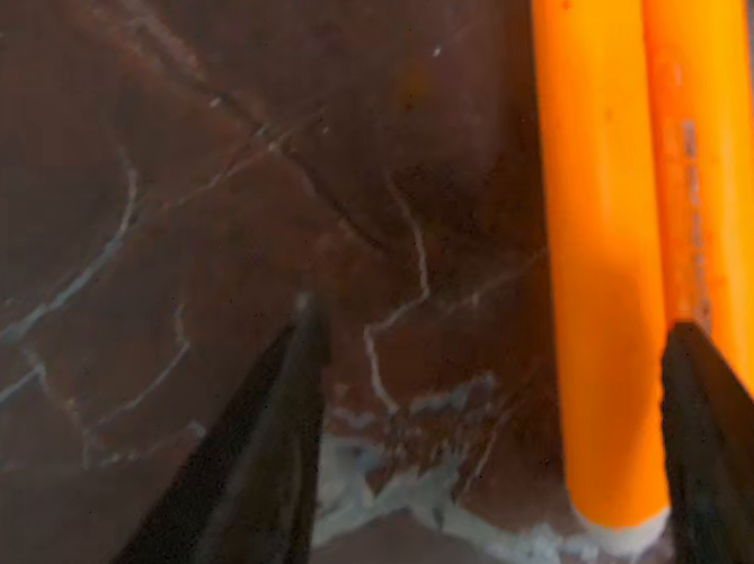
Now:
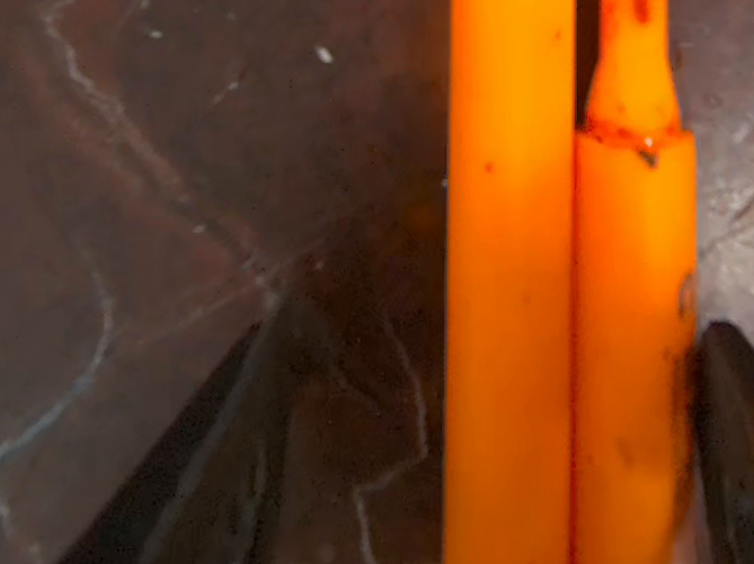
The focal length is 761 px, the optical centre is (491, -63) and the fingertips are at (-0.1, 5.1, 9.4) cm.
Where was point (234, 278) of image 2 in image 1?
[248, 146]
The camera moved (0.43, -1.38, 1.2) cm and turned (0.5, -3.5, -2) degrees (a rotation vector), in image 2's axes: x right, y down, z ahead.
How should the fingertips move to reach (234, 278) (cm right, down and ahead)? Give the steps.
Same point in image 1: (248, 146)
Lens distortion: small
Corrected for the turn = (248, 146) rotated by (-0.5, 3.5, 2) degrees = (291, 142)
Disparity in y = 142 - 278 = -136 px
Pixels from centre = 142 - (-63) = 205 px
Depth = (focal length * move down - pixels from centre * move ahead) / disparity = (761 * (-1.38) - 205 * 1.2) / (-136) = (-1050.18 - 246) / (-136) = -1296.18 / (-136) = 9.5 cm
Right of the camera ≈ -3.2 cm
Down from the camera ≈ 4.0 cm
Offset = (right, down, depth) - fingertips = (-3.2, 4.0, 9.5) - (-0.1, 5.1, 9.4) = (-3.1, -1.1, 0.1) cm
Between the fingers? maybe
